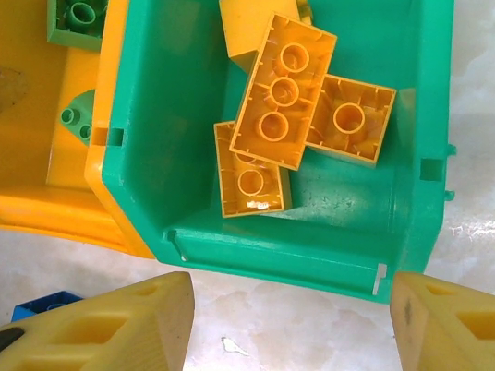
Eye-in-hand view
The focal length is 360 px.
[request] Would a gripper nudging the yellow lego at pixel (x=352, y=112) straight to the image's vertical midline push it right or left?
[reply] left
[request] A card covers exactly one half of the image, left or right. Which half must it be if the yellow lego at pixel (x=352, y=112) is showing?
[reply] left
